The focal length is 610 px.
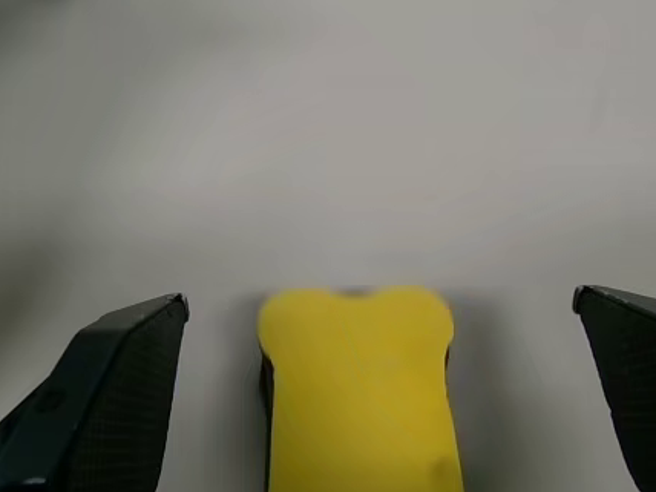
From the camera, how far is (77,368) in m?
0.071

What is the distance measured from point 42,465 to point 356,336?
0.059 metres

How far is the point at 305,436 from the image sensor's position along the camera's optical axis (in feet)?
0.316

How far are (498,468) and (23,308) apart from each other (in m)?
0.096

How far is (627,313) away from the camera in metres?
0.089

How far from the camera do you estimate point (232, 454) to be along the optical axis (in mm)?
109

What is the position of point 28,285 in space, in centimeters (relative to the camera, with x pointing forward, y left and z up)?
(12.1, 6.1, -0.8)

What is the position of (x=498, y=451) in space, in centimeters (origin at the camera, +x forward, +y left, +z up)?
(10.9, -3.1, -3.7)

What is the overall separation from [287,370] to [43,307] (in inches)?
2.10

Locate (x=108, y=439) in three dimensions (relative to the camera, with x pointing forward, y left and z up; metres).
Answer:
(0.070, 0.026, -0.023)

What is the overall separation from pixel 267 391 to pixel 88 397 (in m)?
0.050

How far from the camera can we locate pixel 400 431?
0.098 meters

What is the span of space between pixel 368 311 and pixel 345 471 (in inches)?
1.13

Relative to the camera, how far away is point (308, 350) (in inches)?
4.13

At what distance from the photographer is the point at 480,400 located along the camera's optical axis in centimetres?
11.4

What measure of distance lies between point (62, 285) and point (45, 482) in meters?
0.071

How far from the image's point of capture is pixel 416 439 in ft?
0.319

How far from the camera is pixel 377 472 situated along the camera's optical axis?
0.307 feet
